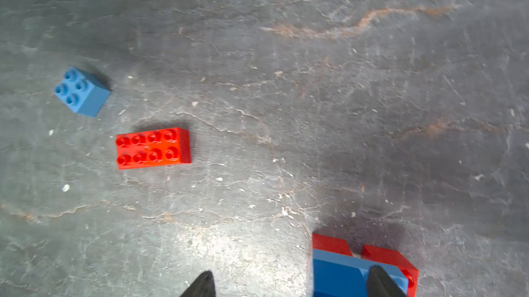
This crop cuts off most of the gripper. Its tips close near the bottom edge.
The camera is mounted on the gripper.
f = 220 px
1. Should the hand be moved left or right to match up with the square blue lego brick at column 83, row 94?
left
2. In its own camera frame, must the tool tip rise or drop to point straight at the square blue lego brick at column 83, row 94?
up
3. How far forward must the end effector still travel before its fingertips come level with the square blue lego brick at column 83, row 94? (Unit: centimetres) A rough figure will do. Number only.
16
